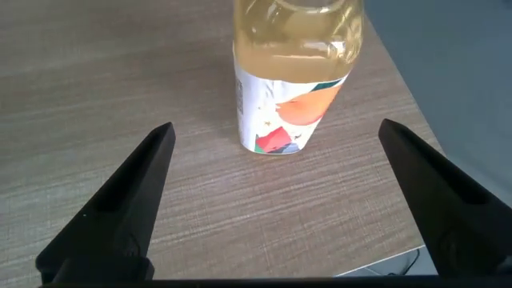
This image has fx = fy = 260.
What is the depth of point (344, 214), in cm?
23.8
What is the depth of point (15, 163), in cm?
23.2
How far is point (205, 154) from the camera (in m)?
0.25
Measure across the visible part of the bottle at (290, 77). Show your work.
Physical size ≈ 5.7 cm
Edges: (236, 77), (346, 77)
Size in the image = 346 - 236 = 110 px
